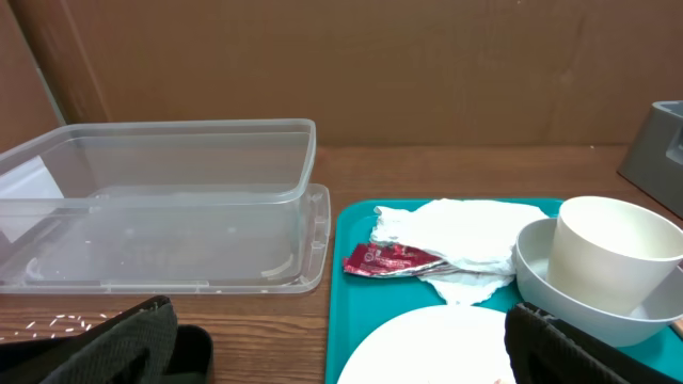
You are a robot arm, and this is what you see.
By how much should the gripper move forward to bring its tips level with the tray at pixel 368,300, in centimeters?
About 16.2 centimeters
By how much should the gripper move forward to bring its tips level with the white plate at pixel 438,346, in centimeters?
About 11.1 centimeters
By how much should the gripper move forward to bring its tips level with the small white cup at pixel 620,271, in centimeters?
About 11.2 centimeters
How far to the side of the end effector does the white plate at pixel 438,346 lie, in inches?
Right by 2.8 inches
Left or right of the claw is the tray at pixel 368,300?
Right
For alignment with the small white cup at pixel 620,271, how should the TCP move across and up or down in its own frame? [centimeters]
Right by 18.5 centimeters, down by 7.5 centimeters
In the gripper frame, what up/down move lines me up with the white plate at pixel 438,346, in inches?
Down by 5.7 inches
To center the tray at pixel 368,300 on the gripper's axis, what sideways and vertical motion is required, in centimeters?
Right by 2.3 centimeters, down by 14.8 centimeters
